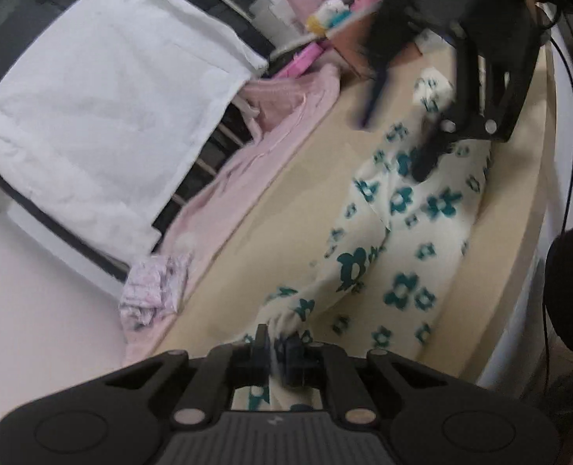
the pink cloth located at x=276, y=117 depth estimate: 32.5 inches.
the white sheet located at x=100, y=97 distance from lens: 25.2 inches.
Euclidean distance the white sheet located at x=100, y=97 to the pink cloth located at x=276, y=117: 20.6 inches.
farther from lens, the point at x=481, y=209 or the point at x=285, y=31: The point at x=285, y=31.
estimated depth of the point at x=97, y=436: 1.5 inches.
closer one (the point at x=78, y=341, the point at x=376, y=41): The point at x=376, y=41.
